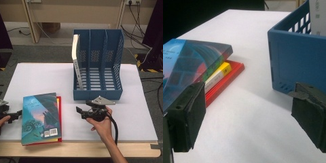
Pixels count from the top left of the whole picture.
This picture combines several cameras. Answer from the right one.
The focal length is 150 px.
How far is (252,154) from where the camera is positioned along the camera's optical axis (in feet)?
0.509

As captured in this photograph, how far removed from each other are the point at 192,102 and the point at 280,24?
5.54 inches

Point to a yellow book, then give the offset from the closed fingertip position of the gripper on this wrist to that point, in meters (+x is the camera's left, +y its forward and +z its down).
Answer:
[218, 72], offset (0.042, 0.117, -0.020)

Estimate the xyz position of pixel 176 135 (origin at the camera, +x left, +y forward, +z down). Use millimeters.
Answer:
(32, 66, 25)

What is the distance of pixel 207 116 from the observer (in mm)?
203

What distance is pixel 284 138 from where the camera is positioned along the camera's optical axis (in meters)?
0.162

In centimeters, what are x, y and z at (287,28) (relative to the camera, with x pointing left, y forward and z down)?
(-5.3, 18.5, -6.6)

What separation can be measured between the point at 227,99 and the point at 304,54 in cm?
12.3

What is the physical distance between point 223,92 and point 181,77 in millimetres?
68

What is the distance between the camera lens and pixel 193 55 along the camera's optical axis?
256mm

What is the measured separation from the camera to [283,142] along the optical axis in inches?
6.25

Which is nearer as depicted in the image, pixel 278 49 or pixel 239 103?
pixel 278 49

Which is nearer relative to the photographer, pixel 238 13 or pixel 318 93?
pixel 318 93

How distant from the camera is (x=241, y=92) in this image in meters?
0.225

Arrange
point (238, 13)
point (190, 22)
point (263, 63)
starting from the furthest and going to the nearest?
point (190, 22), point (238, 13), point (263, 63)

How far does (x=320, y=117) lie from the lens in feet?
0.238

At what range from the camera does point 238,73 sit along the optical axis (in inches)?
10.12

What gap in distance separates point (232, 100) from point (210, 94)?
3.5 centimetres
